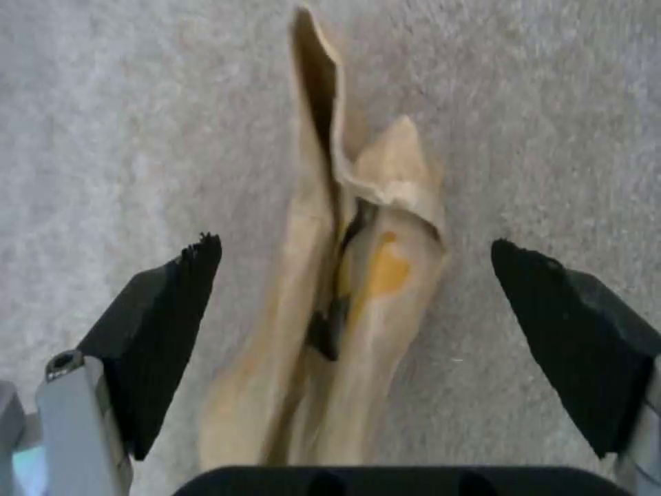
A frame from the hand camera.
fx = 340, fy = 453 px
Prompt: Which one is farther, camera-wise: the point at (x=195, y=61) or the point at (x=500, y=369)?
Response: the point at (x=195, y=61)

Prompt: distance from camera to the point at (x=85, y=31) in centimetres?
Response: approximately 20.8 cm

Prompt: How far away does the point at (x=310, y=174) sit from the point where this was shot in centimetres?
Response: approximately 12.4 cm

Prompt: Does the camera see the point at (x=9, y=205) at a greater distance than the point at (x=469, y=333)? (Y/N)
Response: Y

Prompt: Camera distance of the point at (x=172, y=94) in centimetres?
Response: approximately 19.8 cm

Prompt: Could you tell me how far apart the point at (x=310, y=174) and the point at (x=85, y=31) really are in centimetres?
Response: approximately 18.7 cm

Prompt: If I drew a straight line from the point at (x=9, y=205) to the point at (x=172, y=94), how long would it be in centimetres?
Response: approximately 12.2 cm

